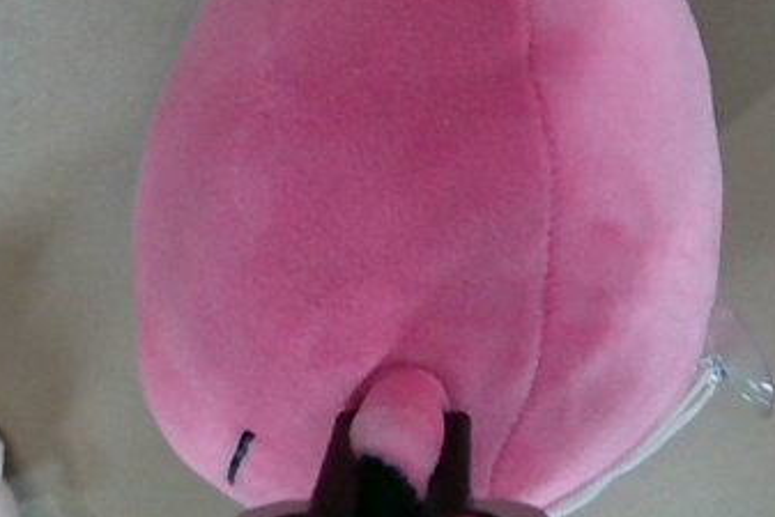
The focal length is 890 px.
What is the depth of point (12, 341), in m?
0.372
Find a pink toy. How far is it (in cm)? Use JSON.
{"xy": [433, 189], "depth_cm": 14.6}
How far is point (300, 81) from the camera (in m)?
0.150
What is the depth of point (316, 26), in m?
0.152
